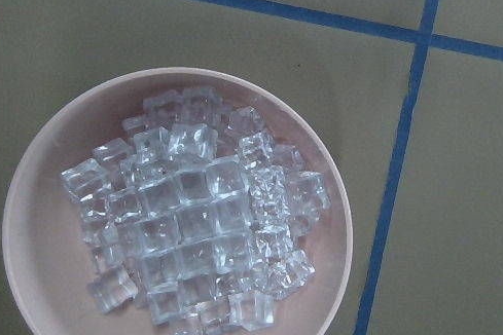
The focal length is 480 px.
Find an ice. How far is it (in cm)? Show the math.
Pixel: (112, 289)
Edge pixels: (95, 299), (129, 278)
Apparent size = √((129 - 95)² + (299 - 278)²) = 40 px
Physical size ≈ 2.8 cm
Depth = focal length × physical size / apparent size = 480 × 2.8 / 40 = 33.6 cm
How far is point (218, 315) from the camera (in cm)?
33.0
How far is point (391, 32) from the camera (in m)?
0.365
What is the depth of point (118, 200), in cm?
32.1
